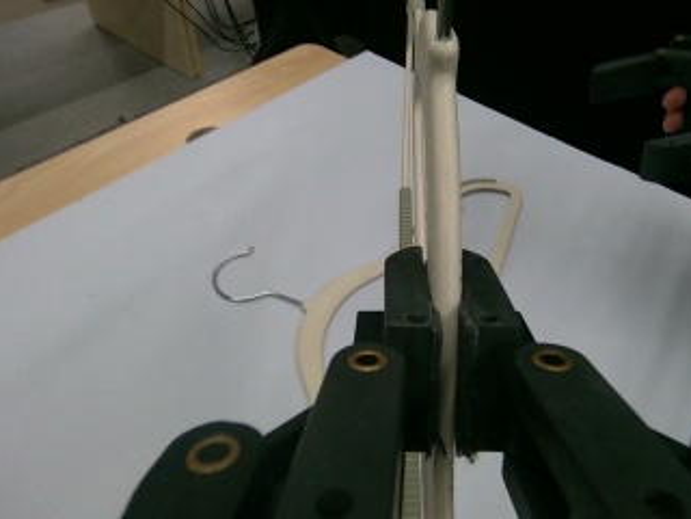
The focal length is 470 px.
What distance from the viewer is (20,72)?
1.627 metres

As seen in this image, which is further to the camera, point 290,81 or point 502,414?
point 290,81

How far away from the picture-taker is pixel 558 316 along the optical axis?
0.353 m

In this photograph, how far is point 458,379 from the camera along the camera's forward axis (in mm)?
85

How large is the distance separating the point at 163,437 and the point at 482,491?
0.195 meters

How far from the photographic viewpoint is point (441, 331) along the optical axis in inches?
3.40

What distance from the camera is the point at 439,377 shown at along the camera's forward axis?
8.6 cm

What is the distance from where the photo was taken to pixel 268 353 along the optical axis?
12.98 inches

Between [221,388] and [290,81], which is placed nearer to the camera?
[221,388]

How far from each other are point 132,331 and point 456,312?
304 mm

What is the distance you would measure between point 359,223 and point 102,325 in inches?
8.27

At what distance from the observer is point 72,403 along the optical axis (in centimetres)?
30.4

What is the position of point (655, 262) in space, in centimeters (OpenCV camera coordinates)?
(27.5, 0.3, 39.1)

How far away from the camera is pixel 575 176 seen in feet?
1.526

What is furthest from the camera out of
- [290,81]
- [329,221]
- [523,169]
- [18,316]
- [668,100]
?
[290,81]

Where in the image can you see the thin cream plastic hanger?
(441, 195)

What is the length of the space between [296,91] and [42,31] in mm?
1766

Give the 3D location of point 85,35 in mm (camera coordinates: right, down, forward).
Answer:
(-956, -827, 1806)
